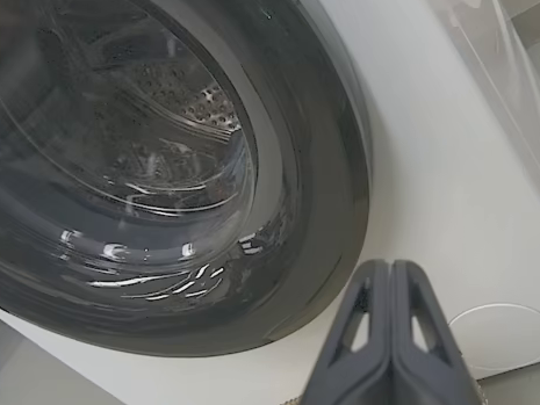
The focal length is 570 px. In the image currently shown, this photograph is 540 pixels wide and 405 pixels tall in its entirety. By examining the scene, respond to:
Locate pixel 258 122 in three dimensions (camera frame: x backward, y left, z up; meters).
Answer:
(-0.394, 0.007, 0.054)

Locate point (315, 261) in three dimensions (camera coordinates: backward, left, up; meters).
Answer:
(-0.441, -0.036, -0.046)

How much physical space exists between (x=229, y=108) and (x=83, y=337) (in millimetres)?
299

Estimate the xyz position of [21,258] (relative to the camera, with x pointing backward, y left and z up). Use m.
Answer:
(-0.584, 0.229, -0.052)

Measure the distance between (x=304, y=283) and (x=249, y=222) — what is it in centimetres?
6.6

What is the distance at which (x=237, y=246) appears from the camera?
0.484 meters

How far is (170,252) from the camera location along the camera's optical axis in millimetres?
553

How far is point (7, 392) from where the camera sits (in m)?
1.599

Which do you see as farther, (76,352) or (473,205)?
(76,352)

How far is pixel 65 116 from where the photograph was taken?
0.509 m

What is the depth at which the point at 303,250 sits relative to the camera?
0.433 meters

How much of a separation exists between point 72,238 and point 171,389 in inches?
9.03

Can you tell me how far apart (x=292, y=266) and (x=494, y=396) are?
278 millimetres

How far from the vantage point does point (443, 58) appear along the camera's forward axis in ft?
1.193

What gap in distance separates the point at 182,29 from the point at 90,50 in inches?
4.29

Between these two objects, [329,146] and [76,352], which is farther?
[76,352]

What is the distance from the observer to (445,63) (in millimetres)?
365

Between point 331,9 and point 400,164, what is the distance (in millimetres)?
128

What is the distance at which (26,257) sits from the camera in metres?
0.585

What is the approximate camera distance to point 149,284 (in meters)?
0.565
